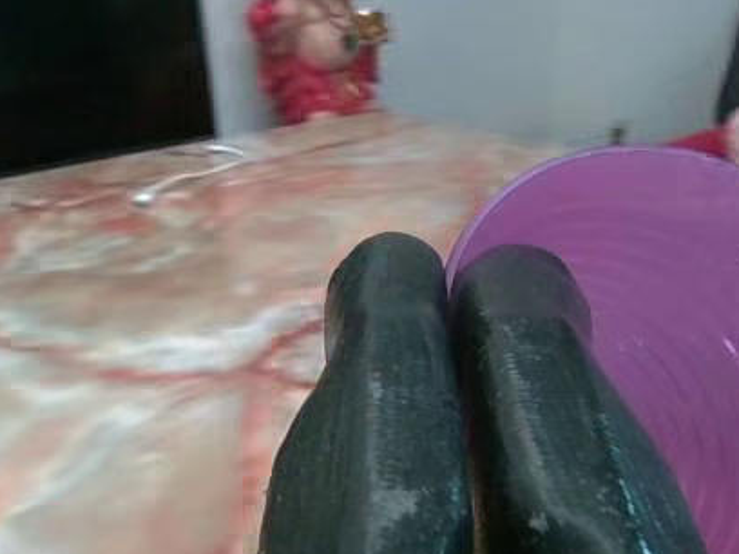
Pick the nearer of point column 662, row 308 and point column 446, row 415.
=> In the depth comparison of point column 662, row 308 and point column 446, row 415, the closer one is point column 446, row 415.
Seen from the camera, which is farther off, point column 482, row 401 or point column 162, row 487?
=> From the camera's viewpoint, the farther of point column 482, row 401 and point column 162, row 487 is point column 162, row 487.
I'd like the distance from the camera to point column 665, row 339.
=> In camera coordinates, point column 665, row 339 has a depth of 0.13 m.
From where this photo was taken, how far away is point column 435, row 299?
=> The estimated depth of point column 435, row 299 from the camera is 0.09 m.
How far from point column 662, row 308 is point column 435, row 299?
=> Between point column 435, row 299 and point column 662, row 308, the distance is 0.06 m.
